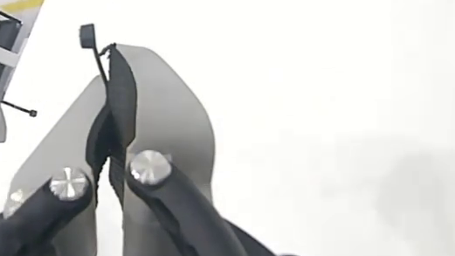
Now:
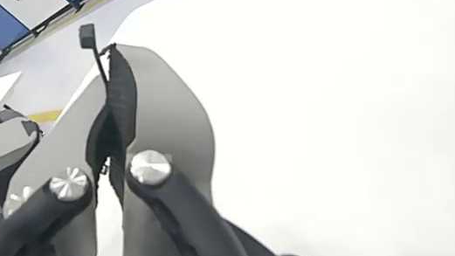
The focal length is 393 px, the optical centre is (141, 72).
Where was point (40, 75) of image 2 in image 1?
out of view
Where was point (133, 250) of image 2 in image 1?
on the gripper
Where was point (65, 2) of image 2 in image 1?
out of view
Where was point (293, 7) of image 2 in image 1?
out of view
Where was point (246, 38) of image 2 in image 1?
out of view
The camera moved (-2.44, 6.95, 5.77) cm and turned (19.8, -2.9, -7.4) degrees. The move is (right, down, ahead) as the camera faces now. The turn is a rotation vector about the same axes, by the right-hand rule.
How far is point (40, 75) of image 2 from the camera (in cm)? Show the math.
In image 1: out of view, so can't triangulate
Depth ≈ 361.6 cm
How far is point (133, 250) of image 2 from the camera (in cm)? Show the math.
In image 1: it moves with the camera, so can't triangulate
Depth ≈ 9.0 cm
